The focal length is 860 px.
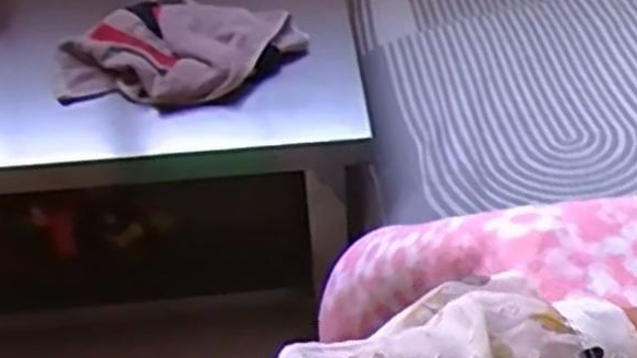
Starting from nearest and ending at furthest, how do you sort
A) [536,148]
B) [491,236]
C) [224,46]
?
[491,236]
[536,148]
[224,46]

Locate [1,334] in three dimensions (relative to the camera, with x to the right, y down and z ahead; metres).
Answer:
(-0.446, 0.220, 1.248)

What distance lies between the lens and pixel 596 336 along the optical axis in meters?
0.312

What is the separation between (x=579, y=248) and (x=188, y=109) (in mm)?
691

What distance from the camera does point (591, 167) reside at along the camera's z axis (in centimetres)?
93.5

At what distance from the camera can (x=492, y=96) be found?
1117mm

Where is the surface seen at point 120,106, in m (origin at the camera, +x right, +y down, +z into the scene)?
(-0.251, -0.092, 1.126)

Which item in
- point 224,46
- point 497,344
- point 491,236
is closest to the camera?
point 497,344

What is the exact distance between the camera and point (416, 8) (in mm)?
1335

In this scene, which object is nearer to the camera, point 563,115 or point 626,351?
point 626,351

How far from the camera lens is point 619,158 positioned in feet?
3.119

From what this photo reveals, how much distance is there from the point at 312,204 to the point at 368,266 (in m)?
0.476

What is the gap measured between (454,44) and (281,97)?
0.294 m

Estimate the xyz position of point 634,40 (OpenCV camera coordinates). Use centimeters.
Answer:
(44.0, -19.3, 117.9)

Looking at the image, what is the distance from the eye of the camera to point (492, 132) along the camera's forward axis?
103.9 cm

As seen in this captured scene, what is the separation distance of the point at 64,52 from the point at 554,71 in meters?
0.647

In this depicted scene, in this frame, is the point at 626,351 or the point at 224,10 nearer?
the point at 626,351

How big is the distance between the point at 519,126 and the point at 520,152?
0.057 metres

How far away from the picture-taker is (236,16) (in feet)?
3.987

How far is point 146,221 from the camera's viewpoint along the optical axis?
1370 mm

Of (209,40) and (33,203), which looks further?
(33,203)

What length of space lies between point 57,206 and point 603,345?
110.0 cm

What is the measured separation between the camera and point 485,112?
3.560 ft
